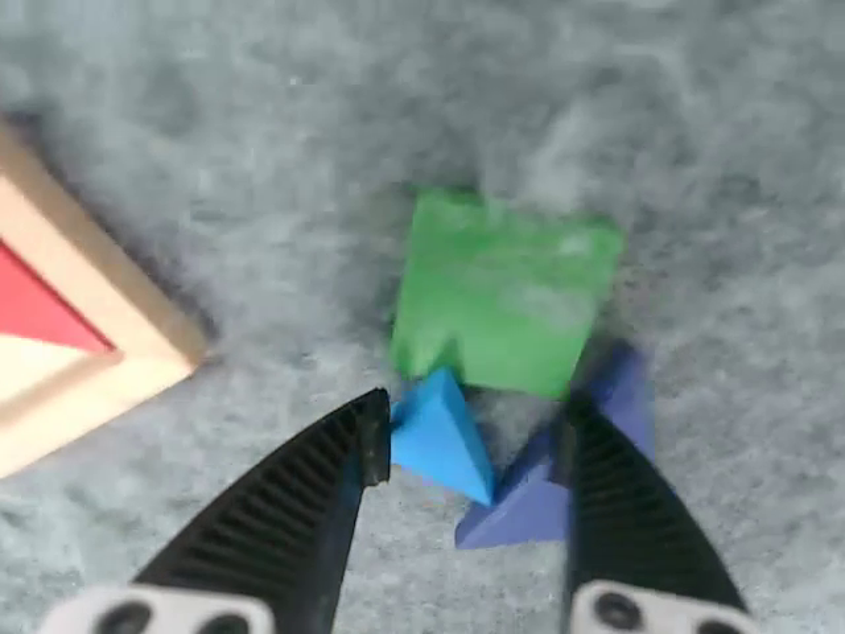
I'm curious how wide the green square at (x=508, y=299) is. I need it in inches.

1.5 inches

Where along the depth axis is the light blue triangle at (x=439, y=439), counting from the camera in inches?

4.8 inches

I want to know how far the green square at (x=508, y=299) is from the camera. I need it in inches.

4.5 inches

